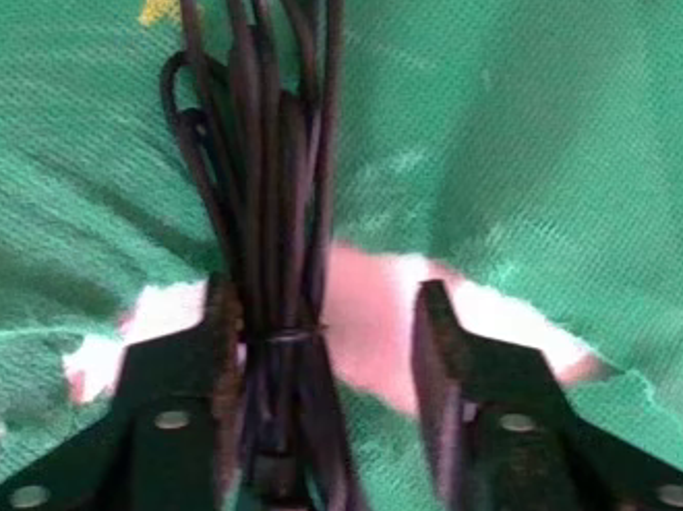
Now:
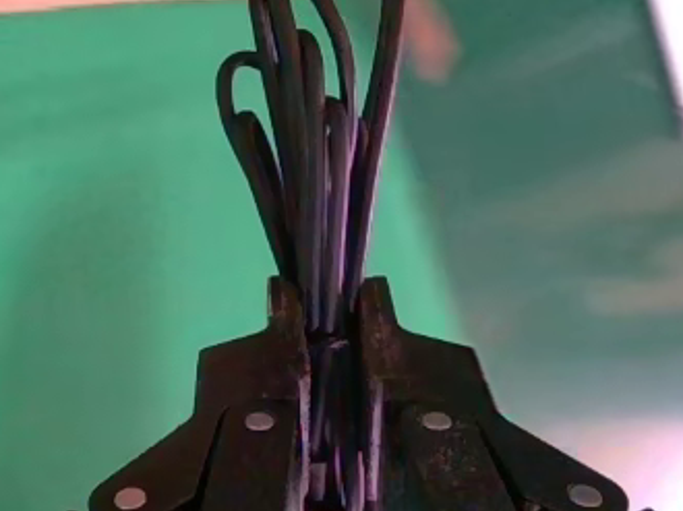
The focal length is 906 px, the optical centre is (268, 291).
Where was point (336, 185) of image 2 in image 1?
moved
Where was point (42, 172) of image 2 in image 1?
out of view
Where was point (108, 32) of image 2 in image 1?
out of view
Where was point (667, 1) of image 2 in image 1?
out of view
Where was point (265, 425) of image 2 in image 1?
on the gripper
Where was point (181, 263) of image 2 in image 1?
out of view
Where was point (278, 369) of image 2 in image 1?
on the gripper
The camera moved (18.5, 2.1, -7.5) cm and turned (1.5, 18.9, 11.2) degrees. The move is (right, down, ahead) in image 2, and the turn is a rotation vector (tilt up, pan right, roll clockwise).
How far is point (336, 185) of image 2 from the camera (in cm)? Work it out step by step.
In image 1: it moved, so can't triangulate
Estimated depth ≈ 15.1 cm
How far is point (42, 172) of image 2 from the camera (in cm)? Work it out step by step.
In image 1: out of view, so can't triangulate
Estimated depth ≈ 32.5 cm
